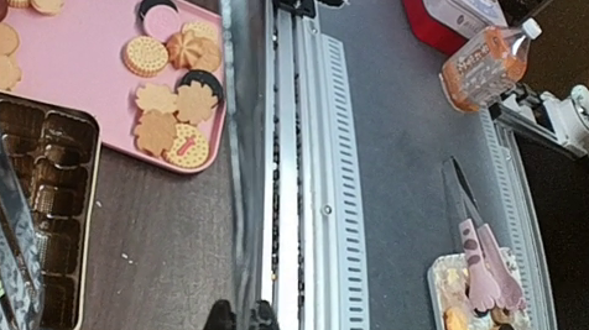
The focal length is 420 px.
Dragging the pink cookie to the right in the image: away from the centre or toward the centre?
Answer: toward the centre
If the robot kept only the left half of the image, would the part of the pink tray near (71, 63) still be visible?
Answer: yes
